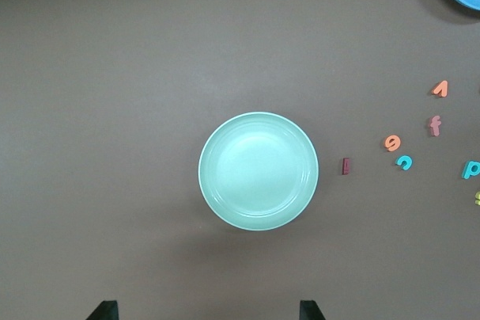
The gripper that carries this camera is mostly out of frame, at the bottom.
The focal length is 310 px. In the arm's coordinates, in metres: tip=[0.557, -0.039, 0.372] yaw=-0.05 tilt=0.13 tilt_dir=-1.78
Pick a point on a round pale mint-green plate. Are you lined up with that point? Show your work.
Round pale mint-green plate: at (259, 161)
Where the gripper would land: (227, 180)
Gap right in the image ≈ 0.054 m
Gap up in the image ≈ 0.032 m
Image right, in the arm's axes = (cos(yaw), sin(yaw)) = (cos(-0.05), sin(-0.05)) = (0.999, -0.050)
Image up, in the arm's axes = (-sin(yaw), cos(yaw)) = (0.050, 0.999)
Move = gap right × image right + gap up × image up = 0.054 × (0.999, -0.050) + 0.032 × (0.050, 0.999) = (0.056, 0.029) m
Target = tip + move = (0.557, -0.039) + (0.056, 0.029) = (0.613, -0.010) m
Length of the move = √(0.056² + 0.029²) = 0.063 m
Lined up (within 0.02 m)? 0.063 ≥ 0.02, so no
